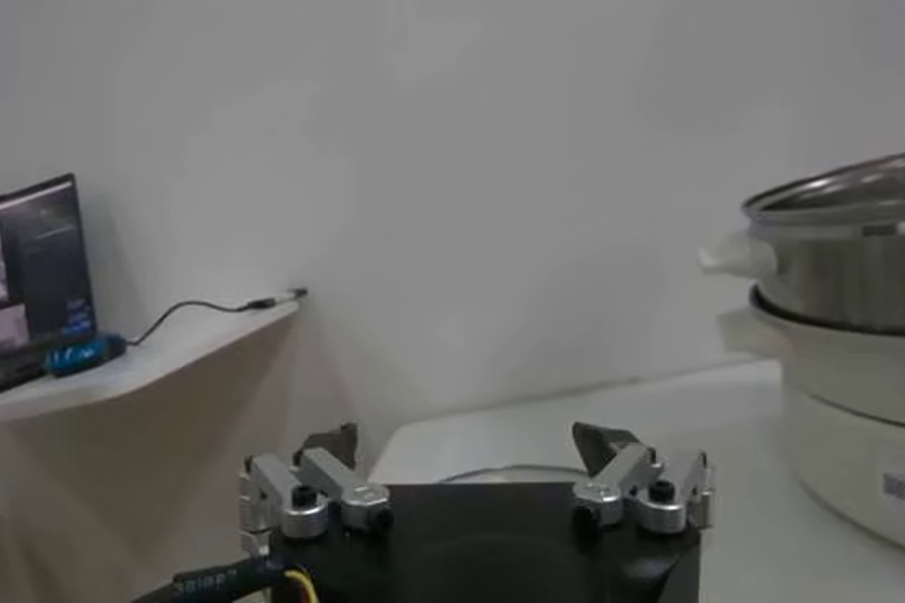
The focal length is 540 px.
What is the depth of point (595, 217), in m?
0.660
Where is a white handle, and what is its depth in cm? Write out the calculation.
Location: (740, 256)
Endpoints: (701, 249), (775, 259)
Size in the image = √((775 − 701)² + (259 − 249)²) = 75 px
True size ≈ 4.9 cm
Depth = focal length × true size ÷ size in the image = 540 × 4.9 ÷ 75 = 35.3 cm
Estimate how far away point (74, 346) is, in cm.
54.9
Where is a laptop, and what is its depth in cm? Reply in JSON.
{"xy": [0, 303], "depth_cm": 80.9}
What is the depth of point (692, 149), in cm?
62.1
